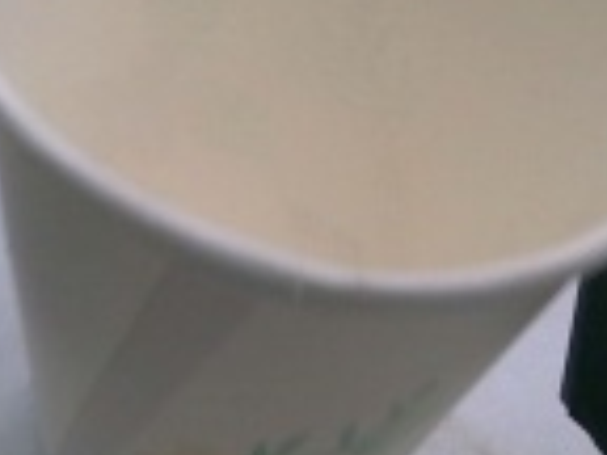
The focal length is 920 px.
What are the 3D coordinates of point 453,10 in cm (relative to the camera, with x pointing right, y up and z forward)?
(1.8, 2.7, 11.8)

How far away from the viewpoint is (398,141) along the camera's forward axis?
0.126 metres

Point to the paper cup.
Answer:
[314,229]

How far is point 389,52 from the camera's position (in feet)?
0.403

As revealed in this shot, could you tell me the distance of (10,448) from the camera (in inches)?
5.29

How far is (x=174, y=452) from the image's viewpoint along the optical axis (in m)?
0.093

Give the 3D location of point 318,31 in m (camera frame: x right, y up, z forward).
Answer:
(0.001, 0.026, 0.124)

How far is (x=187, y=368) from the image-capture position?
78 mm

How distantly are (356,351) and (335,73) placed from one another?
61 millimetres

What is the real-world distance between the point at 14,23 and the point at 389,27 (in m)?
0.050

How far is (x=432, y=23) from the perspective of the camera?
0.391 feet

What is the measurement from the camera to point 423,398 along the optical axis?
0.087 metres

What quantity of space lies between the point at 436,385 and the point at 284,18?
5.7cm

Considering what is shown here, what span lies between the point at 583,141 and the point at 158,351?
0.174 feet

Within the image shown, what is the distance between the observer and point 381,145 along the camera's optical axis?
0.128 m
